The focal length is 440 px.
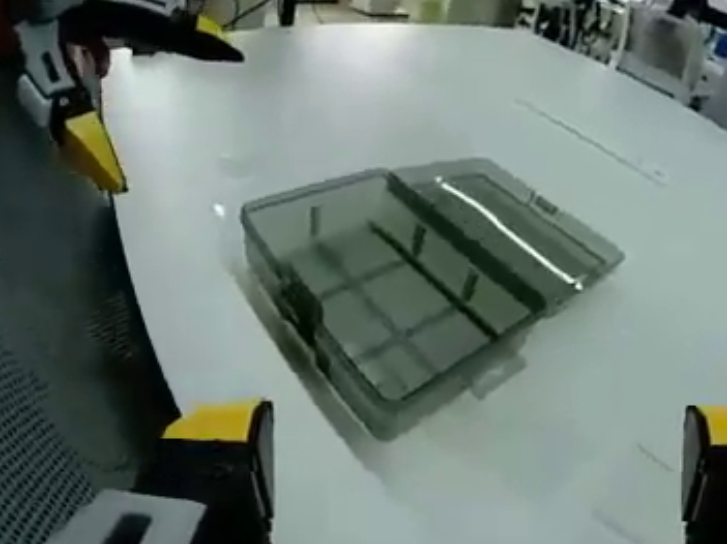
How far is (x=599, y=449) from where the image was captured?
0.209 metres

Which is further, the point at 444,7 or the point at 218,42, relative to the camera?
the point at 444,7

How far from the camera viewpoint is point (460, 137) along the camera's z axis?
1.599 feet

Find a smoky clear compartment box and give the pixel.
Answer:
[398,280]

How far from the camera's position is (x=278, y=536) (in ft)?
0.571

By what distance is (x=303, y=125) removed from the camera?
465 millimetres

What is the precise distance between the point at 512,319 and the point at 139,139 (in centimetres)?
40.4

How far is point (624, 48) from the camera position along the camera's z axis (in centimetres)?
176.8

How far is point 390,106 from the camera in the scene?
20.90 inches

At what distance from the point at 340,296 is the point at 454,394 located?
0.098 meters

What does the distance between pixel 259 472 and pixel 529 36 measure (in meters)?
1.365

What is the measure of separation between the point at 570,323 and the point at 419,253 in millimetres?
120

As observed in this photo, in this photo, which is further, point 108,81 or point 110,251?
point 108,81

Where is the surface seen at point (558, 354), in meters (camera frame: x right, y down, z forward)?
(0.124, 0.057, 0.262)

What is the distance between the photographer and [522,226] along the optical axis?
0.332 metres

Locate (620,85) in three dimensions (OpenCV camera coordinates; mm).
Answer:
(600, -442, 837)

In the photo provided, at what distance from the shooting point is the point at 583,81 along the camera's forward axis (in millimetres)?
799

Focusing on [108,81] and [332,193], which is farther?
[108,81]
